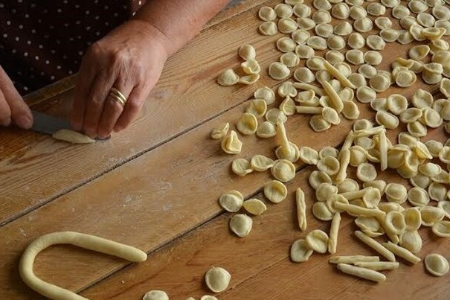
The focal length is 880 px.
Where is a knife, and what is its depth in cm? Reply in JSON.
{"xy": [50, 123], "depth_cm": 106.1}
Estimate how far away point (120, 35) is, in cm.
106.6
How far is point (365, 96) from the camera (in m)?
1.120
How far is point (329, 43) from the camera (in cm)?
117.2
